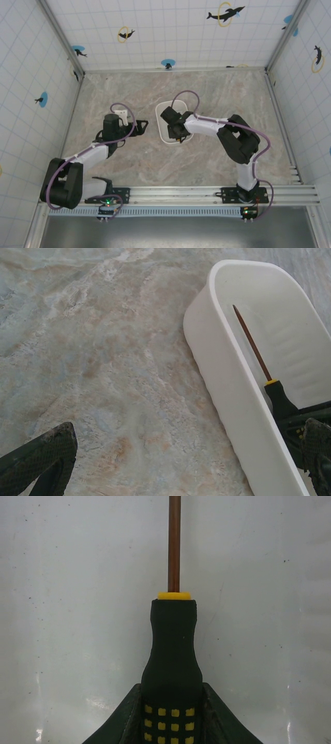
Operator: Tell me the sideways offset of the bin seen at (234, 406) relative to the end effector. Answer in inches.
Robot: My estimate is 1.5 inches right.
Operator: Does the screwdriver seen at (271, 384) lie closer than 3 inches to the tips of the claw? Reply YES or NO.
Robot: NO.
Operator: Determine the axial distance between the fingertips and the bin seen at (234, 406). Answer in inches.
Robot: I'd say 3.1 inches.
